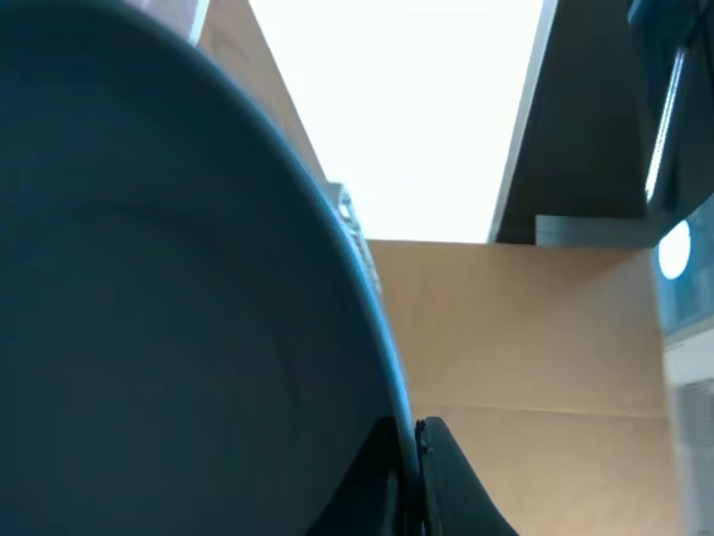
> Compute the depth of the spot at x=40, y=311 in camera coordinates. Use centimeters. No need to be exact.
15cm.
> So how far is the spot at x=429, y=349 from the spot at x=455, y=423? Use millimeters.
187mm.
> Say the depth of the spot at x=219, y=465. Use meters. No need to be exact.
0.13m.
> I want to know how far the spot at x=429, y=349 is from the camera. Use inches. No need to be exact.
47in.
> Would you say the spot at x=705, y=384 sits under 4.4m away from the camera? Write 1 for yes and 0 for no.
1
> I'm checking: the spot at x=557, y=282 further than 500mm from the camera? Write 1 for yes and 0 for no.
1
